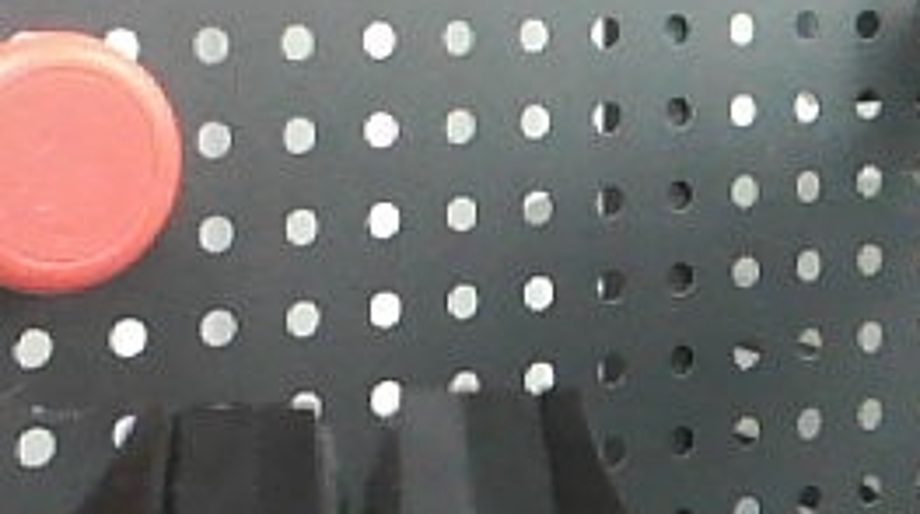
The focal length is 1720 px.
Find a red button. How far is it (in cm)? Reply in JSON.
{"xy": [54, 141], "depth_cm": 25.7}
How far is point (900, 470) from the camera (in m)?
0.367
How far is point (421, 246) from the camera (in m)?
0.312
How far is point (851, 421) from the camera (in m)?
0.360
